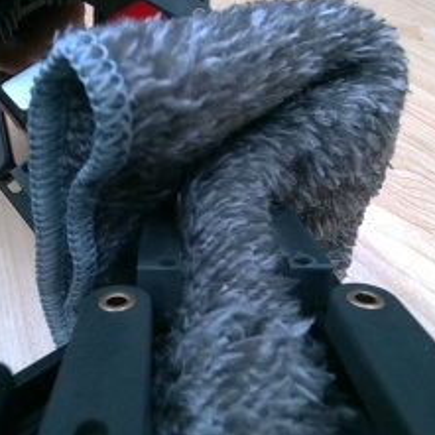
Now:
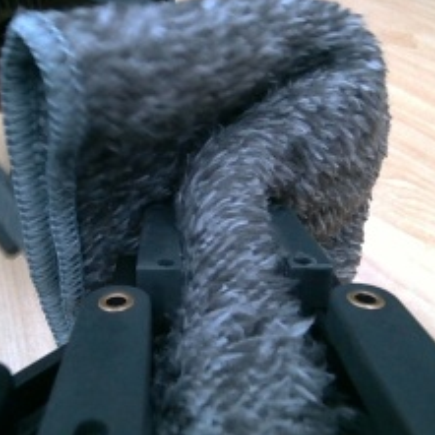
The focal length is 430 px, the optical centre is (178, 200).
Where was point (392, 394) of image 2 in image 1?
on the gripper
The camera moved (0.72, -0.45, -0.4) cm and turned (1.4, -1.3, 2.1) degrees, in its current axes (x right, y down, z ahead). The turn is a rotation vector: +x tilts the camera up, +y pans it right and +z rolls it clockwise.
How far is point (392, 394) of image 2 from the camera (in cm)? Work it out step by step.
Match in image 1: it moves with the camera, so can't triangulate
Depth by eye ≈ 5.1 cm
